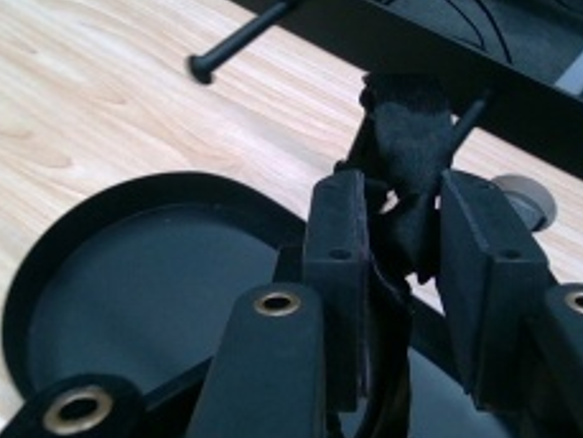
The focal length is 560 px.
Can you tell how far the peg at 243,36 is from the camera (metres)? 0.155 metres
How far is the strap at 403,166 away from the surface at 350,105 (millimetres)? 316 millimetres
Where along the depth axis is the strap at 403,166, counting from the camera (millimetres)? 107 millimetres
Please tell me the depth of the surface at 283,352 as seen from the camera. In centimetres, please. 6.3 centimetres
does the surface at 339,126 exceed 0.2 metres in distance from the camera yes
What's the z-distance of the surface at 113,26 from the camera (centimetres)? 47.4 centimetres
